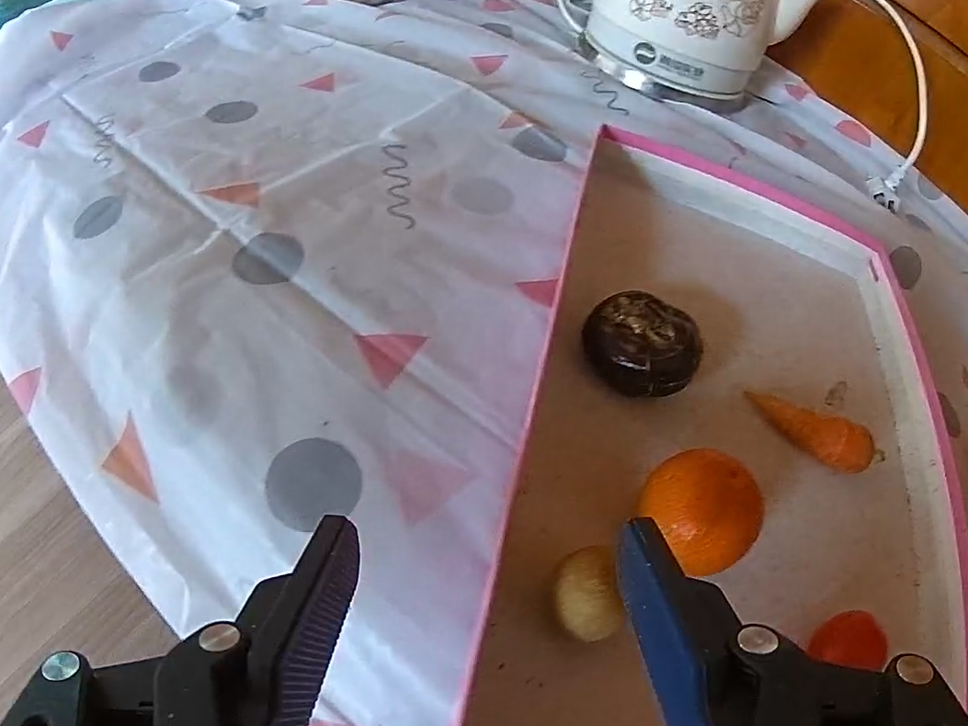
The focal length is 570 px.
**Is the dark round fruit at (642, 344) thinner than 3 cm across?**
no

**Relative to the dark round fruit at (642, 344), which way is the carrot in the photo: right or left?**
right

**With the pale yellow fruit at (586, 593) as the goal, is the required motion of the carrot to the left or to the right in the image?**
left

**Assuming the carrot stays put, should the pale yellow fruit at (586, 593) be carried down or up in the picture to reach it?**
up

**Toward the dark round fruit at (642, 344), does the pale yellow fruit at (586, 593) need to move up or down in the image?**
up

